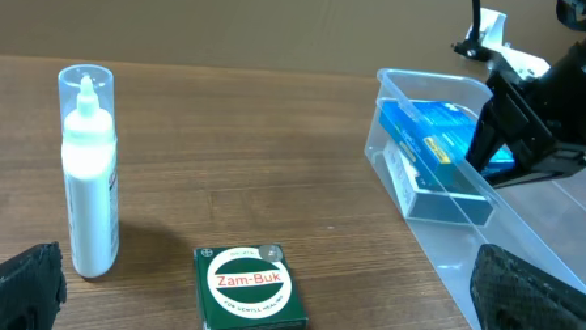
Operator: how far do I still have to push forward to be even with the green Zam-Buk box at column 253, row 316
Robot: About 10.6 cm
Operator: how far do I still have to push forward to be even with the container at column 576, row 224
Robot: About 20.9 cm
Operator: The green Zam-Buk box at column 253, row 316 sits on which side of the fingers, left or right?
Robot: Left
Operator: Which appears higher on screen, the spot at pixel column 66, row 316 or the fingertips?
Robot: The fingertips
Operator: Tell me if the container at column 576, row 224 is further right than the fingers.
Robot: Yes
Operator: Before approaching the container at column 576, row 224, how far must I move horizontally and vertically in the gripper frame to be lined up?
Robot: 25.8 cm to the right and 16.7 cm down
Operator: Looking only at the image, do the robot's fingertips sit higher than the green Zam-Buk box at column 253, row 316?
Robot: Yes
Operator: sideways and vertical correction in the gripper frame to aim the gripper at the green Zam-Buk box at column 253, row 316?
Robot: 1.0 cm to the left and 15.0 cm down
